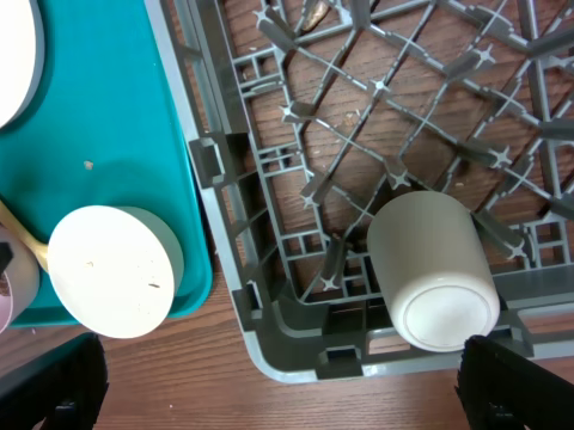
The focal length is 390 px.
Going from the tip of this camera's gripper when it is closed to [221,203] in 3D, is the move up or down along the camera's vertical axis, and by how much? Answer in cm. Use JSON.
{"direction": "up", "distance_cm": 4.1}

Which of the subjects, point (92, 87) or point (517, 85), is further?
point (92, 87)

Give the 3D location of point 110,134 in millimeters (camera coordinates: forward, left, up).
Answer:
(342, 157, 72)

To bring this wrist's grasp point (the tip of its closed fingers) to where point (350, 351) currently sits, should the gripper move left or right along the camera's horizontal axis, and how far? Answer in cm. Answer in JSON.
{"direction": "right", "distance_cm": 4.4}

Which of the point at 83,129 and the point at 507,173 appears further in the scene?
the point at 83,129

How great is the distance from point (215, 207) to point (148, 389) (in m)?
0.28

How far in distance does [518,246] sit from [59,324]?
41.3 centimetres

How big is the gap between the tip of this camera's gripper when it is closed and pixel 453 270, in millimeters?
138

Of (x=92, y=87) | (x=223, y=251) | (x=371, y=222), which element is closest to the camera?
(x=223, y=251)

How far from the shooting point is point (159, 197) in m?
0.35

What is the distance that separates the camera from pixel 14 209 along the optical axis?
0.38m

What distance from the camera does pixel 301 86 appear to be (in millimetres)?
297

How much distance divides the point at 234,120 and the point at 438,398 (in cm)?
29.6

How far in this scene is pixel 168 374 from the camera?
39.9cm

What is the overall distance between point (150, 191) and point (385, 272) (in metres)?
0.22

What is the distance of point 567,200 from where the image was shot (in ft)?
0.84

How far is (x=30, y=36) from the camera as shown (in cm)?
33.0

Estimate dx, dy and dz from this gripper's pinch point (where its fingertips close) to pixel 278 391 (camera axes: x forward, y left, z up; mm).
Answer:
(282, 7, -137)

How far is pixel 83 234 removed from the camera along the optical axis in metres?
0.34

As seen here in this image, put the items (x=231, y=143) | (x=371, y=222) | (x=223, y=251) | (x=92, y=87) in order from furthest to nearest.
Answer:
1. (x=92, y=87)
2. (x=371, y=222)
3. (x=231, y=143)
4. (x=223, y=251)

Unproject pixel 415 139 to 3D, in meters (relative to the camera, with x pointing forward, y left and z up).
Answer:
(0.289, -0.096, 0.057)

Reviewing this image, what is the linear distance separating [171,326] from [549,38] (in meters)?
0.37

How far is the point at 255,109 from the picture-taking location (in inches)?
12.14

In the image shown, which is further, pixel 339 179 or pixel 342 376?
pixel 339 179

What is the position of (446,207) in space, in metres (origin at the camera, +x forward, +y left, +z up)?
(0.249, -0.102, 0.005)

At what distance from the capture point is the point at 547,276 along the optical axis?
0.881ft

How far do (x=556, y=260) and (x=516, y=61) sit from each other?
0.14 m
